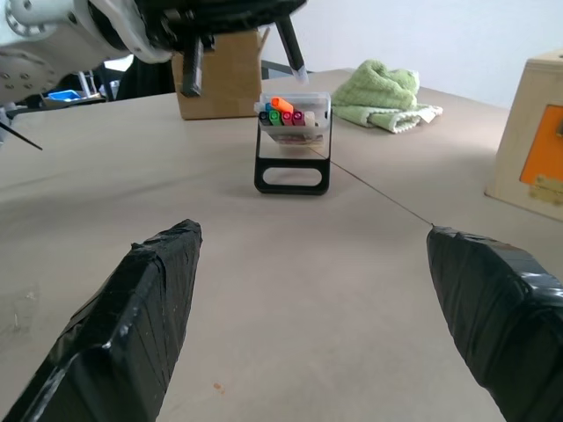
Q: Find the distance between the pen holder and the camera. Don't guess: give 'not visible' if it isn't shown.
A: In camera coordinates, the pen holder has a depth of 38.3 cm.
